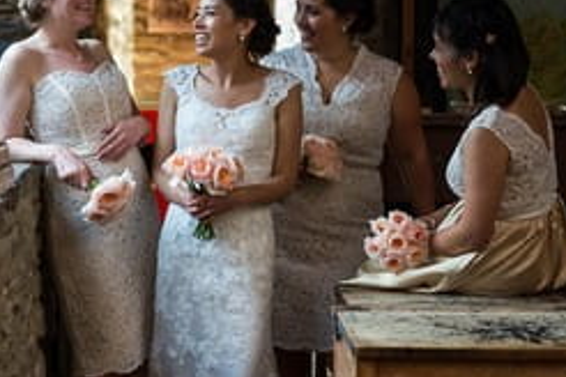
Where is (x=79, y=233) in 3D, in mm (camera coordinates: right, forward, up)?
(-687, 5645, -152)

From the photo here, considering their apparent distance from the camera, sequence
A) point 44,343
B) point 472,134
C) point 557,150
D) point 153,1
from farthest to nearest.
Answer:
1. point 153,1
2. point 557,150
3. point 44,343
4. point 472,134

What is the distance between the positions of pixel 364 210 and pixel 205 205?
2.32 feet

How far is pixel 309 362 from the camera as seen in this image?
6.05 meters

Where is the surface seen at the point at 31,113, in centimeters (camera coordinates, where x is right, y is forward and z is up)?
(-85, 563, 25)

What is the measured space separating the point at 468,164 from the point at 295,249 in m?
1.18

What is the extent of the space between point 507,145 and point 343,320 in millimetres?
959

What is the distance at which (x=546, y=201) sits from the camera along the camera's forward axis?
16.6 feet

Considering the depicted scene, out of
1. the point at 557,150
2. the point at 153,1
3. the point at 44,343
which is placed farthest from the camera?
the point at 153,1

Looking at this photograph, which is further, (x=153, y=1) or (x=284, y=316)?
(x=153, y=1)

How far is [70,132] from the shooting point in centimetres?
560

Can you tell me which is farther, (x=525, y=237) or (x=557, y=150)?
(x=557, y=150)

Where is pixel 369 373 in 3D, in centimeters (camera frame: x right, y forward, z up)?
(20, 397, -43)

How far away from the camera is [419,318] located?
4327mm

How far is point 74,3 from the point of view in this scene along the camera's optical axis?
561 centimetres

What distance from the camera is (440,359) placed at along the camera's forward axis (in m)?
3.92

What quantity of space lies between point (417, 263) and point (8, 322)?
4.01ft

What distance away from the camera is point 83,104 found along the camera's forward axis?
5.60 metres

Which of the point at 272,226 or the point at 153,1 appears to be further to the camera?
the point at 153,1

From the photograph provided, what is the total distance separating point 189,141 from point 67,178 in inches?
20.1

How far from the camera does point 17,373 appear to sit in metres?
5.03

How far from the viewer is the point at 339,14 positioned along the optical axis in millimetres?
5935

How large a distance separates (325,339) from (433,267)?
1.03 metres
